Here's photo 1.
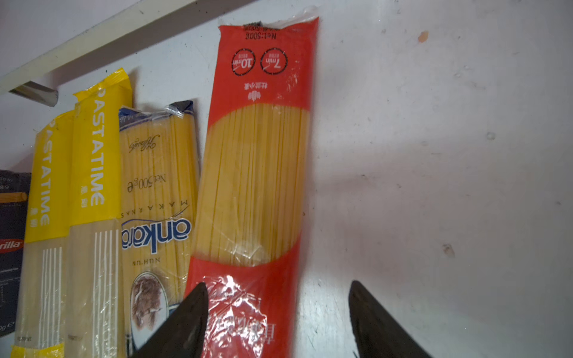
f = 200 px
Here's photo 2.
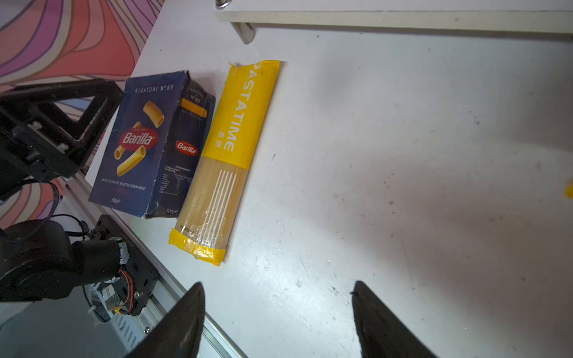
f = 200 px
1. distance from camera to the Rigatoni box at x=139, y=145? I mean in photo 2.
~288mm.
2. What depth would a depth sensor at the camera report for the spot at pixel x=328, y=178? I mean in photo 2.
~235mm.
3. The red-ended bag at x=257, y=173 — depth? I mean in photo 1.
~147mm.
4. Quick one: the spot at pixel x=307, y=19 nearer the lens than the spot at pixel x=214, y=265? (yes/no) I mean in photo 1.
No.
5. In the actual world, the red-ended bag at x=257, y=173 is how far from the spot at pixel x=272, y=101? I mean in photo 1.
~51mm.
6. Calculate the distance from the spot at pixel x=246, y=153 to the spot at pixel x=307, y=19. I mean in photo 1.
~126mm.
